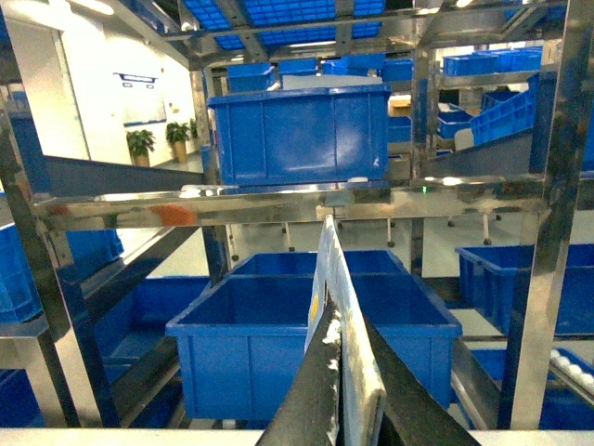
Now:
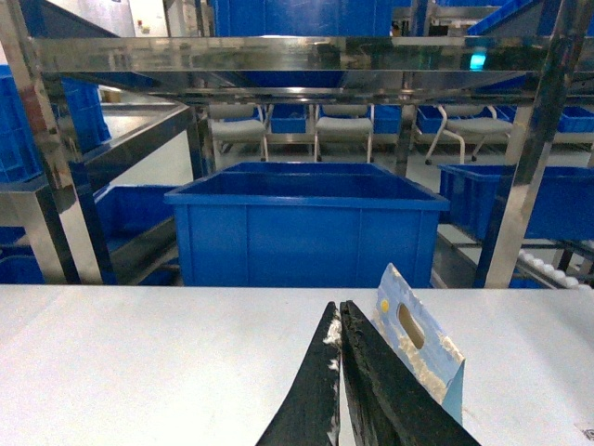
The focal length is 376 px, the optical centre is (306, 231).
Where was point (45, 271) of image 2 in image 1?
[44, 410]
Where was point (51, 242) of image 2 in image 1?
[51, 383]
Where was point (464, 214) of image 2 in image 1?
[486, 304]
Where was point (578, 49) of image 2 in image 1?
[576, 190]
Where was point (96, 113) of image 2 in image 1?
[109, 231]
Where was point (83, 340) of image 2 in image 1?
out of view
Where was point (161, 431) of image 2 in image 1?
out of view
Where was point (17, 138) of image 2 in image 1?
[27, 276]
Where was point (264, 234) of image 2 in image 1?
[267, 364]
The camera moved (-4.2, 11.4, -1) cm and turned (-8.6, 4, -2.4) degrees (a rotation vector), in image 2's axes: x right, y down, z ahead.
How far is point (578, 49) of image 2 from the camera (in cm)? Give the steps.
Match in image 1: (576, 190)
Lens distortion: small
With the camera's turn undone = (576, 190) rotated by (8.6, -4, 2.4) degrees = (547, 146)
Parallax in y = 146 - 49 = 97 px
Pixels from centre = 146 - 231 = -85 px
Depth = (focal length · move down - pixels from centre · move ahead) / parallax = (376 · 11.4 - (-85) · (-1)) / 97 = (4286.4 - 85) / 97 = 4201.4 / 97 = 43.3 cm
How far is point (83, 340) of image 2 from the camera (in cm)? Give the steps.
Match in image 1: out of view, so can't triangulate
Depth ≈ 48.6 cm
